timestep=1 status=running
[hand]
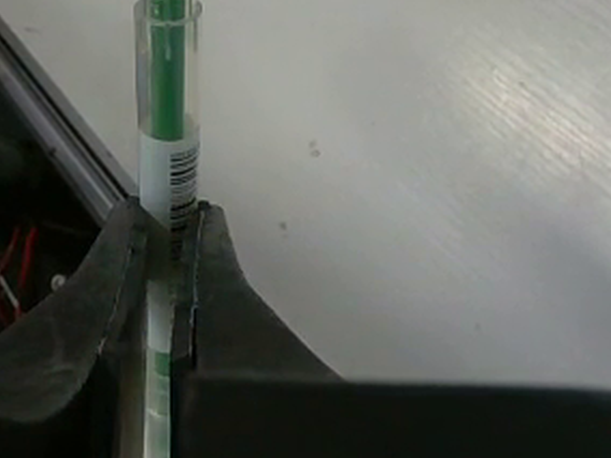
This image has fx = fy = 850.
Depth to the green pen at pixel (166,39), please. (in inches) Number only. 5
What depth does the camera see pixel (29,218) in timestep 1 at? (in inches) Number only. 19
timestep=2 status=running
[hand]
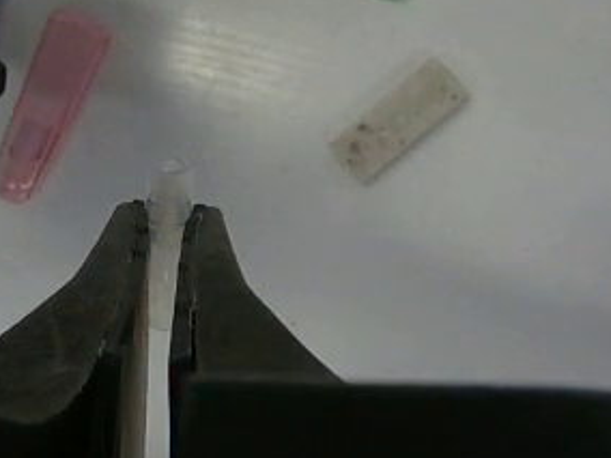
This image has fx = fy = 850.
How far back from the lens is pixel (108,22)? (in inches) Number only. 14
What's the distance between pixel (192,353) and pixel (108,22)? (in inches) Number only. 11
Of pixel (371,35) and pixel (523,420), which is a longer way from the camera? pixel (371,35)
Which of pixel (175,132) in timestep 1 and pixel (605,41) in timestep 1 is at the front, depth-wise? pixel (175,132) in timestep 1
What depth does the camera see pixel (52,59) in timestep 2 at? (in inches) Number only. 13
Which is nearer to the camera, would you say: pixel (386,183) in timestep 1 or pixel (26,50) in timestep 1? pixel (386,183) in timestep 1
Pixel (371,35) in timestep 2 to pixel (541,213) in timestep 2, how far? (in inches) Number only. 4
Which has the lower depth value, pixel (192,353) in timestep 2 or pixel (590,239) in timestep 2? pixel (192,353) in timestep 2
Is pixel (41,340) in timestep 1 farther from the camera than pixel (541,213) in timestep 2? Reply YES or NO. NO.
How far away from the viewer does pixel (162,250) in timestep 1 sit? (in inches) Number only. 5
